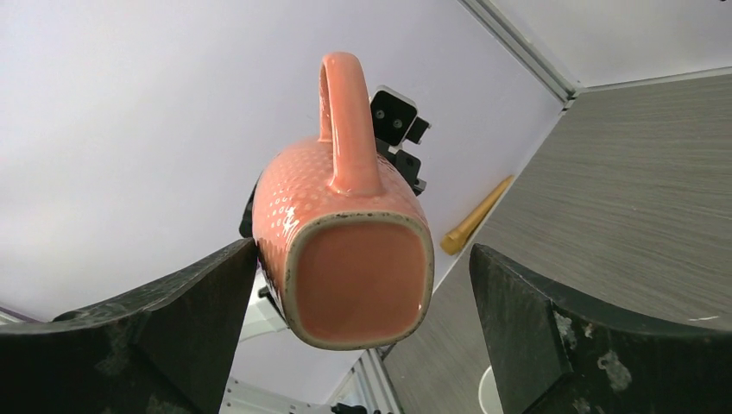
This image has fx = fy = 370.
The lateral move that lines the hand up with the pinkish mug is 0.005 m left.
